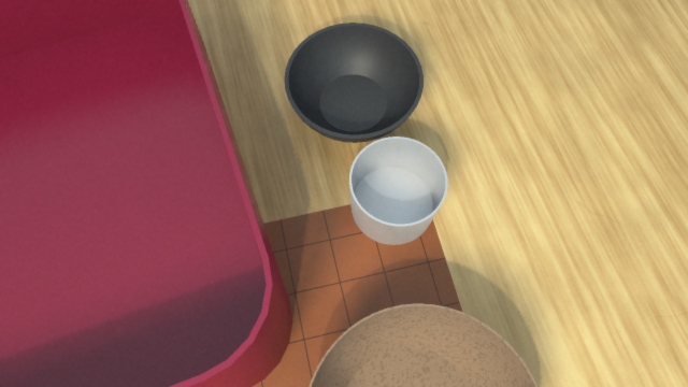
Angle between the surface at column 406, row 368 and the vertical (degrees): 90
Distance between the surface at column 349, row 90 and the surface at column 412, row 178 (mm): 89
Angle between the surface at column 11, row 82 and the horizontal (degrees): 0
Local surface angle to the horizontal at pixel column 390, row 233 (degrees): 88
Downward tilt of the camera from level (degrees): 67
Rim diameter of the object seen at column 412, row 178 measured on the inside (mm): 60
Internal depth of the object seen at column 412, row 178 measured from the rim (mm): 40
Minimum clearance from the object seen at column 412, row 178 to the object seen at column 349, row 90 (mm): 8
